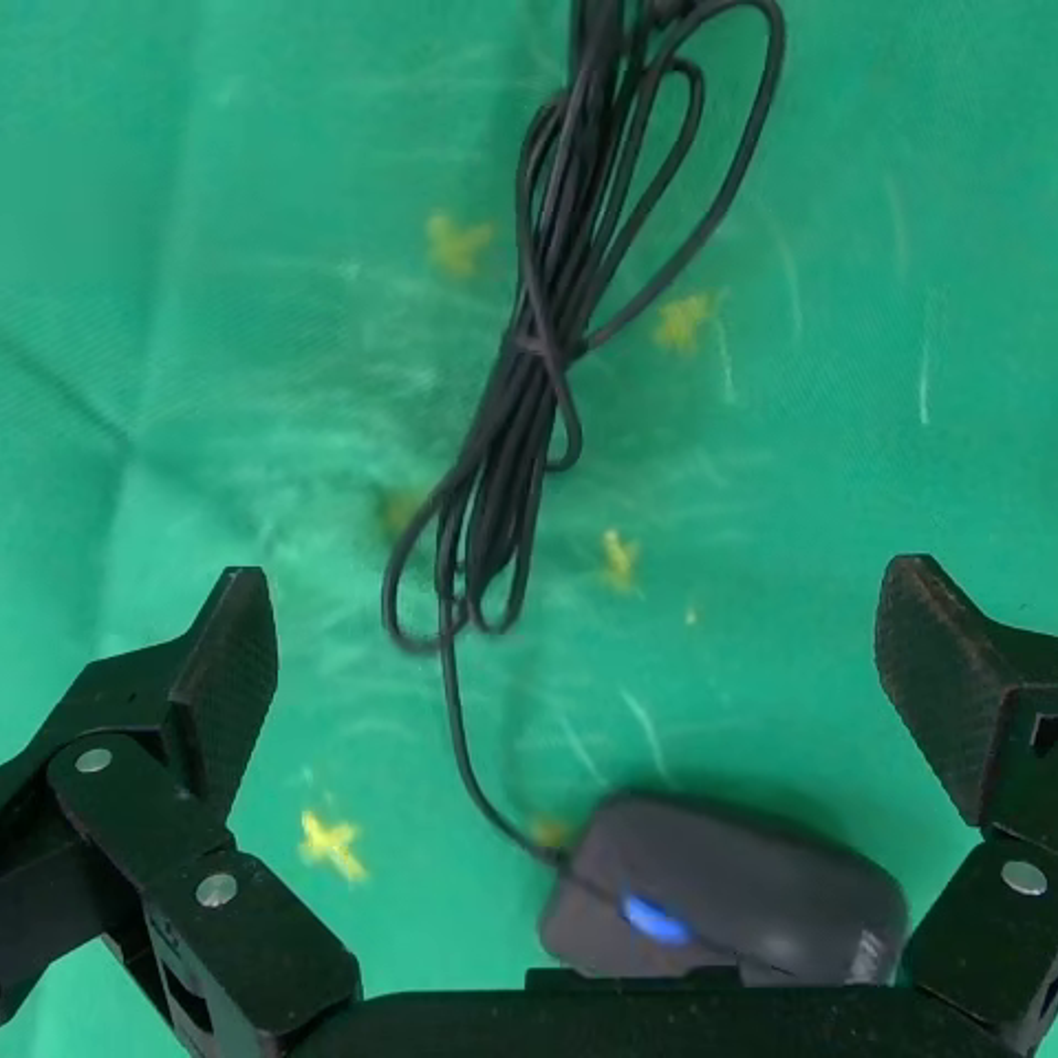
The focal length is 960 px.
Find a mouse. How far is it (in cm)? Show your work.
Location: (704, 882)
Edges: (560, 881), (903, 898)
Size in the image = sqrt((903 - 560)^2 + (898 - 881)^2) = 343 px
Real size: about 9.9 cm
Distance from the camera = focal length * real size / size in the image = 960 * 9.9 / 343 = 27.7 cm
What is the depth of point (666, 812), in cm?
25.8
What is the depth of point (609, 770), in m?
0.26
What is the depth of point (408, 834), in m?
0.25
